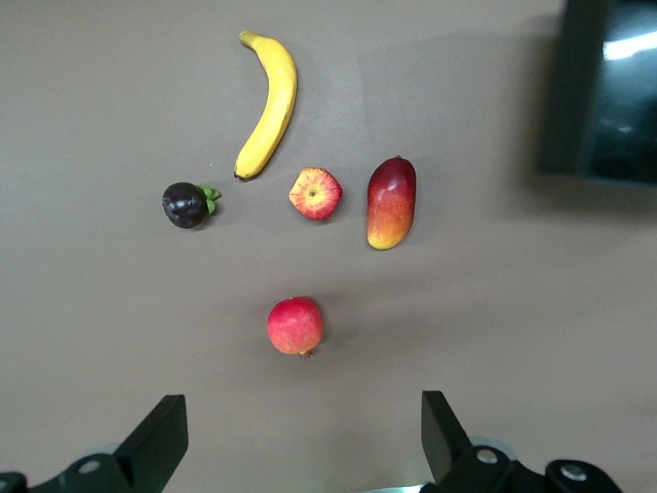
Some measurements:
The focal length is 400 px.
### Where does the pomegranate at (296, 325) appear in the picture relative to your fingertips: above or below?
Above

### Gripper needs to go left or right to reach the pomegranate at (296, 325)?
Left

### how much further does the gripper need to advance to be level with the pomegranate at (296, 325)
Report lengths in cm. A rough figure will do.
Approx. 36 cm

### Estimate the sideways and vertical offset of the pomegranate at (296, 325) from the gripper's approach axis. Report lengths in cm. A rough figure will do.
Left by 4 cm; down by 7 cm

